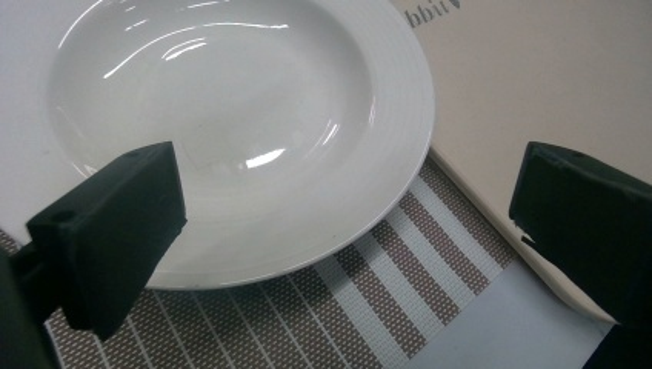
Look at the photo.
1. If I'm looking through this camera, how far away is the striped placemat at pixel x=369, y=306 in millimetres? Number only.
152
2. Is the beige tray at pixel x=538, y=85 more distant from the camera than 100mm? (yes/no)
Yes
3. Next, the distance between the striped placemat at pixel x=369, y=306 and the beige tray at pixel x=538, y=85. Use millimetres. Number only.
193
